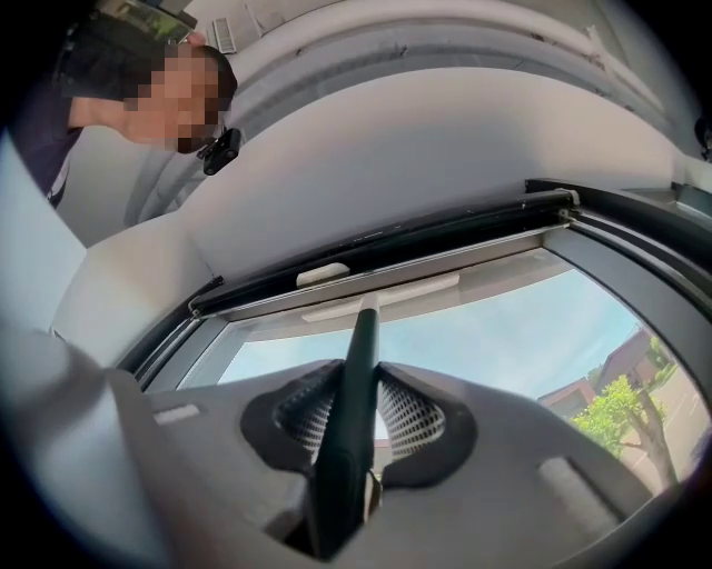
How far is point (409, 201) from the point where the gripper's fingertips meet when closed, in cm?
30.9

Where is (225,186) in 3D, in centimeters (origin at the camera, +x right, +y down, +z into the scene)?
(-31.1, -23.1, 30.3)

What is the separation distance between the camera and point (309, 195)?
0.312 meters

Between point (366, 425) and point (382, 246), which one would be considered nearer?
point (366, 425)

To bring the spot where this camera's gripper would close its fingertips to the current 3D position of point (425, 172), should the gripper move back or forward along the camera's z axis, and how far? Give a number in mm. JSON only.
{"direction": "forward", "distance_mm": 164}

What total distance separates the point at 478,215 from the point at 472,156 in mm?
175

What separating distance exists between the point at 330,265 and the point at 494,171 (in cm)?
36.6

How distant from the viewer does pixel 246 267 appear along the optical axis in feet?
1.359

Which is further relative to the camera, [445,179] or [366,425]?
[445,179]

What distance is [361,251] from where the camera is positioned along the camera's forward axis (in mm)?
225

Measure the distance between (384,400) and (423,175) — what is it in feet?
1.139

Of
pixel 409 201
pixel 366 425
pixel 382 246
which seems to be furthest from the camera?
pixel 409 201

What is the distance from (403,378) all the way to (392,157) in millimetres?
338

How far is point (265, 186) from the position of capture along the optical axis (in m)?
0.304

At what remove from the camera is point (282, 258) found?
391mm

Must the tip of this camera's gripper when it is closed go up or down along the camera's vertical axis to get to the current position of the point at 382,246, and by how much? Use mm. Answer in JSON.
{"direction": "up", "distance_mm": 104}

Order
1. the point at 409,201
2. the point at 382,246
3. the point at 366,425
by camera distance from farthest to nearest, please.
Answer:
the point at 409,201 > the point at 382,246 > the point at 366,425

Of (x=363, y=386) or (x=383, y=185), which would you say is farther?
(x=383, y=185)

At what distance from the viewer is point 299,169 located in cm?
28.6

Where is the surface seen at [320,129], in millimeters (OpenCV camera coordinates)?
(-70, -287, 244)

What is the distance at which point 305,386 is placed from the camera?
2.78 inches

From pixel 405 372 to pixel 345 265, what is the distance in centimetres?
17.3

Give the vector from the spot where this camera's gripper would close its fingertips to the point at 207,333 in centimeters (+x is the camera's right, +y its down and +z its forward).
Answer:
(-36.8, 6.8, 22.4)

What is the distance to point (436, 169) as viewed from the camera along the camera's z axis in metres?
0.265

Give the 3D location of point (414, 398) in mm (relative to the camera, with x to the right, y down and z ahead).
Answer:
(26, 54, 70)

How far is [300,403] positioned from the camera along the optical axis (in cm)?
6.5

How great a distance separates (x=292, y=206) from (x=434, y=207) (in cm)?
29.0
